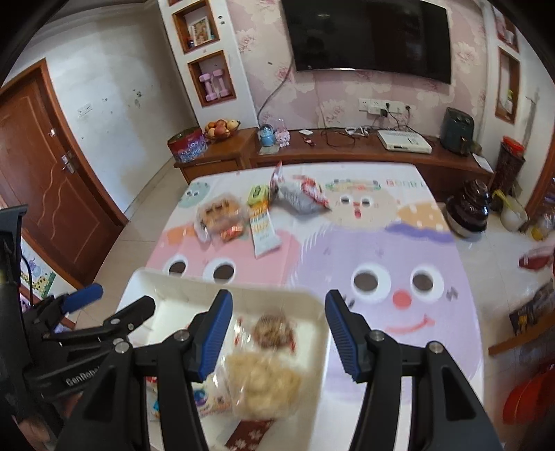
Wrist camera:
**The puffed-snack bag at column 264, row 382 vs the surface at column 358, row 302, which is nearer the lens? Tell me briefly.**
Going with the puffed-snack bag at column 264, row 382.

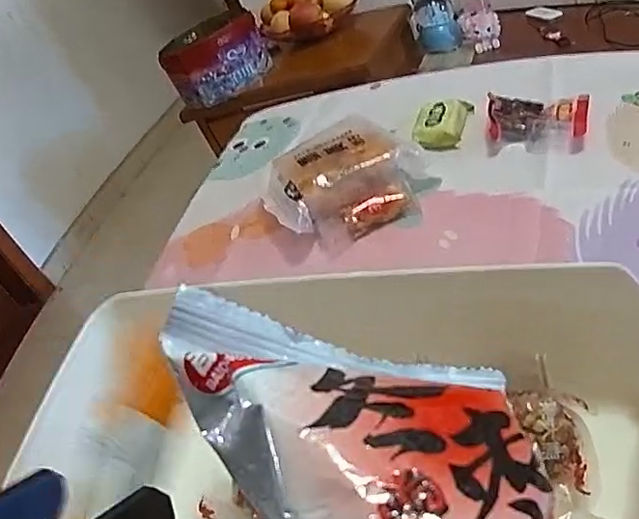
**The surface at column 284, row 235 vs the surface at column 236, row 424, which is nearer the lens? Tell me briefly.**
Going with the surface at column 236, row 424.

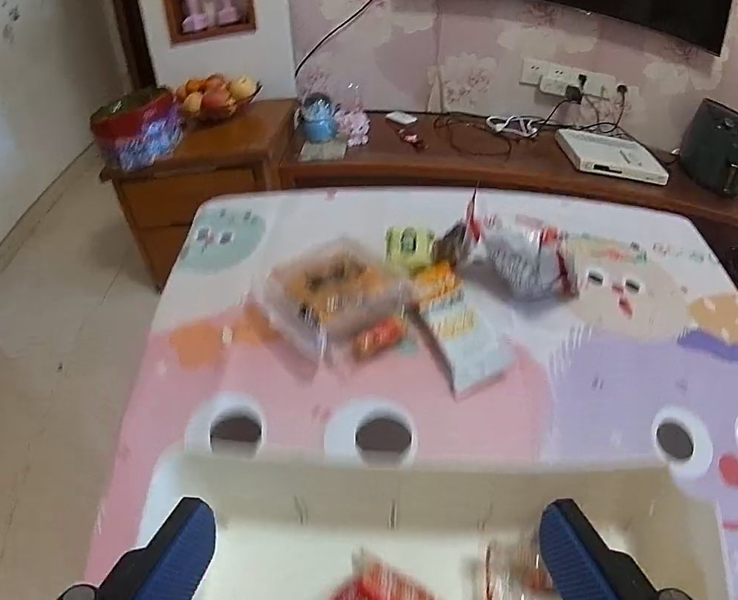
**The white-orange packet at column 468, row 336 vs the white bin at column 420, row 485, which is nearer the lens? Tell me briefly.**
Going with the white bin.

